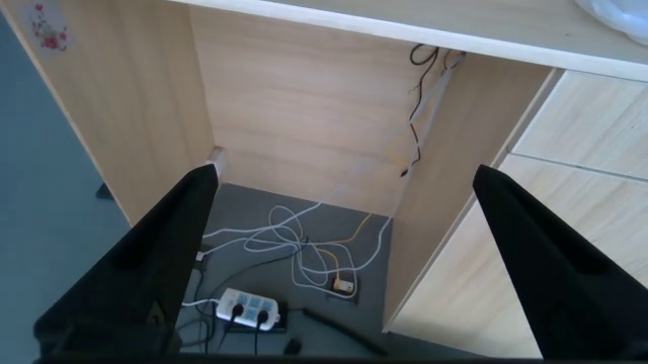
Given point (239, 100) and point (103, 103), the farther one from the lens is point (239, 100).
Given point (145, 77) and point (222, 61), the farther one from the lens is point (222, 61).
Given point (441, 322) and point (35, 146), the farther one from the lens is point (35, 146).
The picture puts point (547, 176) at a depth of 49.6 cm.
